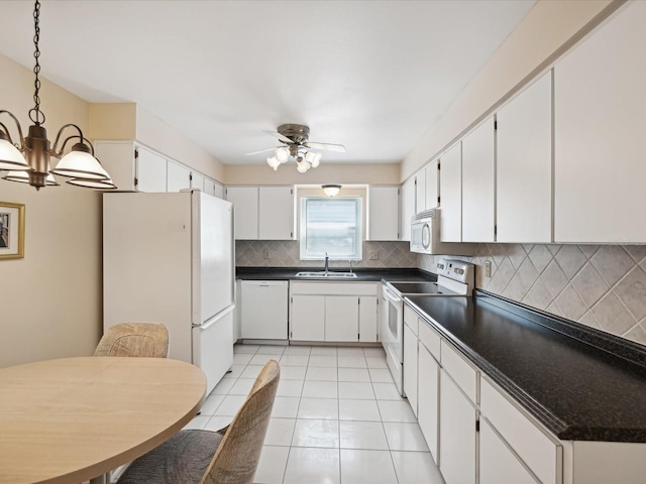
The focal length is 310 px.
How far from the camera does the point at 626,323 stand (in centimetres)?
127

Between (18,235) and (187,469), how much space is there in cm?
168

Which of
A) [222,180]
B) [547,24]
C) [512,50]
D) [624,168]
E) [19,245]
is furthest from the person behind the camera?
[222,180]

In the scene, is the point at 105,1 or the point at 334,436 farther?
the point at 334,436

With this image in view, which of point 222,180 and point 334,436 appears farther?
point 222,180

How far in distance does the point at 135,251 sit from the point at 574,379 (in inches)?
106

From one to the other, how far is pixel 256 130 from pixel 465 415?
2.70 metres

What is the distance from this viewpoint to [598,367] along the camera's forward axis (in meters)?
1.17

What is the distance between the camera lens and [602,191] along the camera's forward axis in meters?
1.02

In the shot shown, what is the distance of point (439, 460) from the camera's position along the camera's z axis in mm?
1726

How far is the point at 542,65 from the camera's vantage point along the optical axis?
4.30ft

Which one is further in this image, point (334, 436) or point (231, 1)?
point (334, 436)

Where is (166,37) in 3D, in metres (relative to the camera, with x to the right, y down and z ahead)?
(-0.81, -1.05, 1.61)

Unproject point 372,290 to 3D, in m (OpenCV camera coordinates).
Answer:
(0.61, 0.60, 3.85)

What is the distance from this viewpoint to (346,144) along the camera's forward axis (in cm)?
336

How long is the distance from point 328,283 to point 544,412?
10.0 feet

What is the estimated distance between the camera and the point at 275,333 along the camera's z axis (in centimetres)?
393

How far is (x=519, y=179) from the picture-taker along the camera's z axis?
1486mm

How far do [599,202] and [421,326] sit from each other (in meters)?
1.30

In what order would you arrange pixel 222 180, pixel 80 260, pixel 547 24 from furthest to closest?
pixel 222 180, pixel 80 260, pixel 547 24

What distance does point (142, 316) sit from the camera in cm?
242

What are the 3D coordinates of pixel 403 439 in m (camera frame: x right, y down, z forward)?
(0.54, 1.33, 2.12)

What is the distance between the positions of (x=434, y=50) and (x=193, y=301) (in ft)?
7.54
